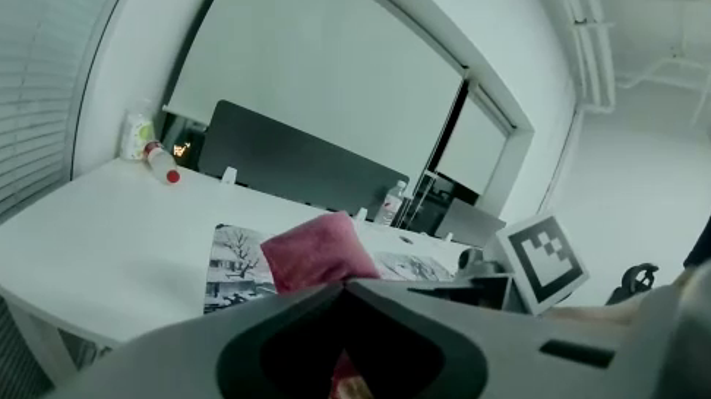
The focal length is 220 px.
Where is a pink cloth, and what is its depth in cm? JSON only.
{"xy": [318, 252], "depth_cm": 17.2}
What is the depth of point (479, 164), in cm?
157.1
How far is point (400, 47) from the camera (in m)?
0.96
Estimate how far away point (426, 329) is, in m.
0.06
